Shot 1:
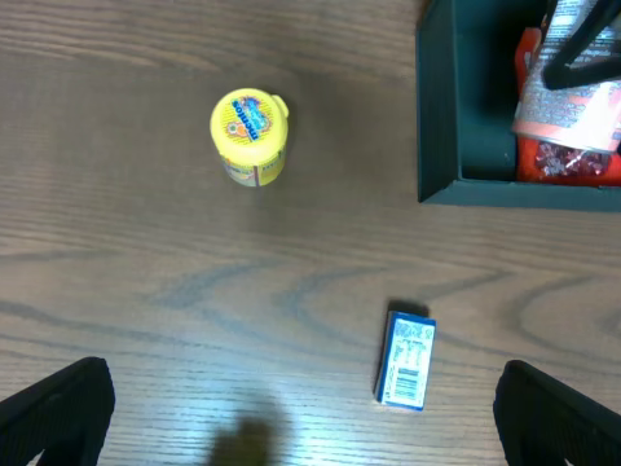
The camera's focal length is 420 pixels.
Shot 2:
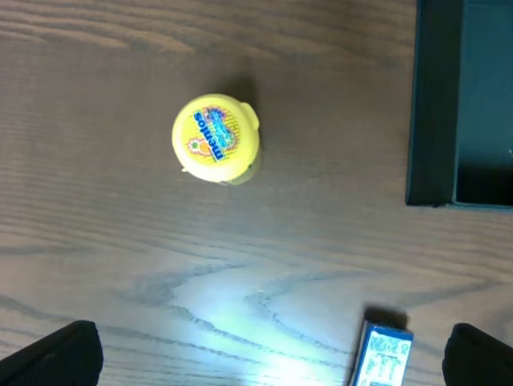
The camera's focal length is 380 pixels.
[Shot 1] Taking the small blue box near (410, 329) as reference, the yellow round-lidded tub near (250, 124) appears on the left side in the photo.
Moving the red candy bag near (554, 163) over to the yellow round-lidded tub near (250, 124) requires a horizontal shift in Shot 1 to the left.
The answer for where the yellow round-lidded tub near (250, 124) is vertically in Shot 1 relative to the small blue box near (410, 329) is up.
